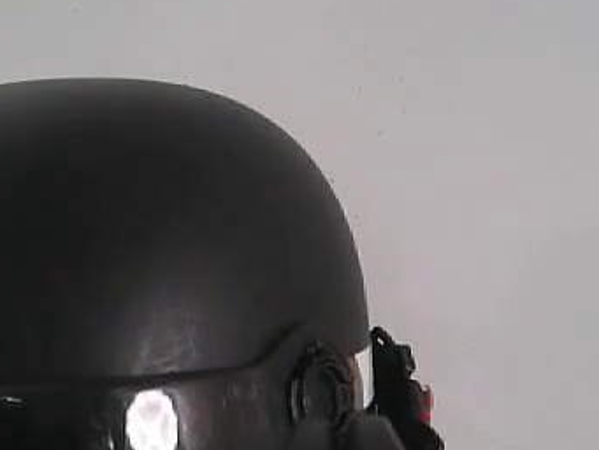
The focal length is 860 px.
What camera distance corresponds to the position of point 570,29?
25.93 inches

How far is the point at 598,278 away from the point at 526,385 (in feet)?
0.353

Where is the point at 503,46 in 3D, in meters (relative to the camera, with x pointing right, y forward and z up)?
(0.163, 0.688, 0.142)

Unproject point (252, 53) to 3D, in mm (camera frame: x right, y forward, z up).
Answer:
(-44, 820, 160)

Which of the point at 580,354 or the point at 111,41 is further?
the point at 111,41

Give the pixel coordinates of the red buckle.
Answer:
[420, 398]

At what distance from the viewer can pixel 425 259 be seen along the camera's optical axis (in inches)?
29.01

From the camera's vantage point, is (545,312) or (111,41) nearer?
(545,312)

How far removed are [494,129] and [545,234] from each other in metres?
0.095

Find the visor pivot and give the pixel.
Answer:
(324, 385)

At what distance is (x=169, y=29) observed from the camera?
0.872m

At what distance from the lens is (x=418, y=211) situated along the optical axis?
0.737m

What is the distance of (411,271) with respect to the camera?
0.745 metres

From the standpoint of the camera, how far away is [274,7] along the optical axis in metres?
0.803

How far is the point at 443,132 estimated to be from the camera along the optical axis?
0.720 m

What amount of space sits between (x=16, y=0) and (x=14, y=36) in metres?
0.038

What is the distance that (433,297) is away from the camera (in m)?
0.735

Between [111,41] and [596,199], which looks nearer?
[596,199]

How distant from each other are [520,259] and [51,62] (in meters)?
0.562
